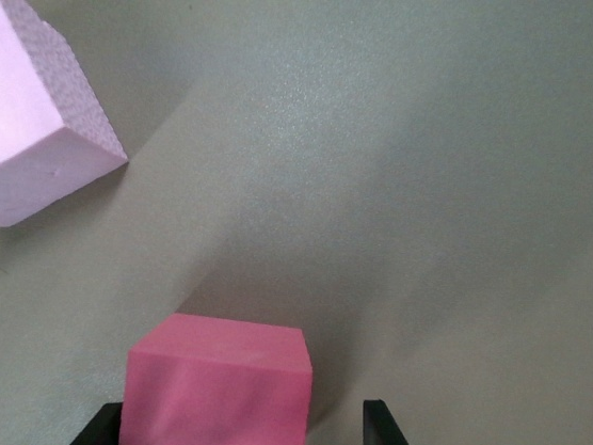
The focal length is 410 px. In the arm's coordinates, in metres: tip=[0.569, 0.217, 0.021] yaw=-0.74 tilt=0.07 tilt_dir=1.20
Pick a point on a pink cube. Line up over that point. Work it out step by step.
Pink cube: at (218, 395)
Spot straight below the gripper: (246, 408)
Offset right in the image ≈ -0.005 m
Offset up in the image ≈ 0.019 m
Image right, in the arm's axes = (cos(yaw), sin(yaw)) = (cos(-0.74), sin(-0.74)) = (0.738, -0.674)
Image up, in the arm's axes = (-sin(yaw), cos(yaw)) = (0.674, 0.738)
Move = offset right * image right + offset up * image up = -0.005 * (0.738, -0.674) + 0.019 * (0.674, 0.738) = (0.009, 0.017) m
Target = tip + move = (0.569, 0.217) + (0.009, 0.017) = (0.578, 0.234) m
Distance to move = sqrt(0.009^2 + 0.017^2) = 0.019 m
Lined up already (within 0.02 m)? 0.019 < 0.02, so yes
